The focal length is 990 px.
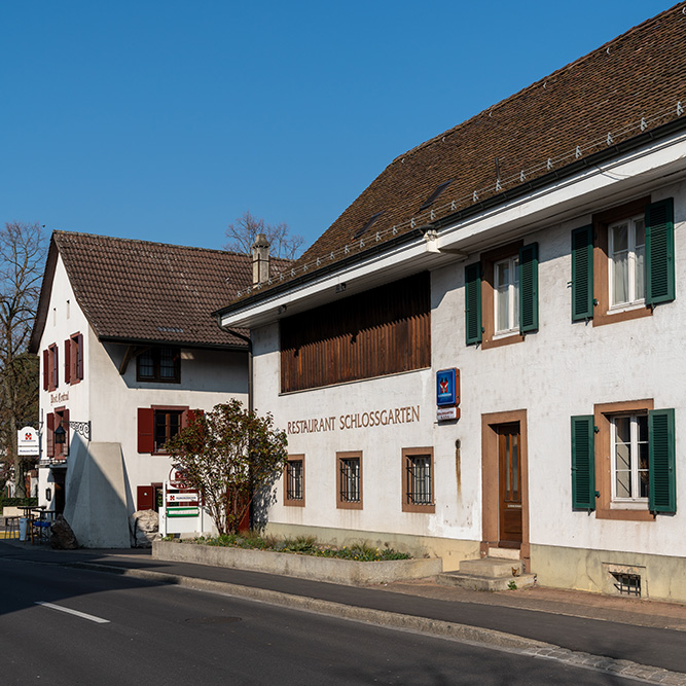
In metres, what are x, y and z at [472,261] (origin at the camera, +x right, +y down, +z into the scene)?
(2.29, -1.44, 17.58)

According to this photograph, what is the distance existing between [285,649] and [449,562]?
7934 millimetres

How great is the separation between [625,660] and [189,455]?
1621 cm

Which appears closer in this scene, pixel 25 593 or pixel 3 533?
pixel 25 593

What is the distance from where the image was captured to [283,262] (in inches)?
1551

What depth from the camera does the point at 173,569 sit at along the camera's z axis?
20.3 metres

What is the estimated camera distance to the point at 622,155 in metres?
13.2

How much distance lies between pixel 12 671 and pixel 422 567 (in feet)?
30.0

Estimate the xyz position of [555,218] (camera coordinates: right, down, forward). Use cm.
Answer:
(327, -191, 1527)

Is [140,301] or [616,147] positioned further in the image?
[140,301]

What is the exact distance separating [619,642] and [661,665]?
4.27 ft

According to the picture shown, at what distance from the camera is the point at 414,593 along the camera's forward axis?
15.1m

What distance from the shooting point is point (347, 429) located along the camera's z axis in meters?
21.6

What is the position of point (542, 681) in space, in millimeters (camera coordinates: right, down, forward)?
(1684, 2856, 8391)

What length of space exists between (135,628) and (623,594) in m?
6.72

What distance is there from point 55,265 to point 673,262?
28.4 m

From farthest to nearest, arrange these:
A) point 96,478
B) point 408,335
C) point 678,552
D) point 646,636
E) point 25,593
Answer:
point 96,478 → point 408,335 → point 25,593 → point 678,552 → point 646,636

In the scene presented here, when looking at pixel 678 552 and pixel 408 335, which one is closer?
pixel 678 552

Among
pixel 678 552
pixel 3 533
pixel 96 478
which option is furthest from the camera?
pixel 3 533

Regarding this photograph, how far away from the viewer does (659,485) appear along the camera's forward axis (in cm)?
1330

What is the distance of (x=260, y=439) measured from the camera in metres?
24.2

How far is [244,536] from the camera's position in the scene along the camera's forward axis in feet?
76.1

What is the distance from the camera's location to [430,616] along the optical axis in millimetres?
12094
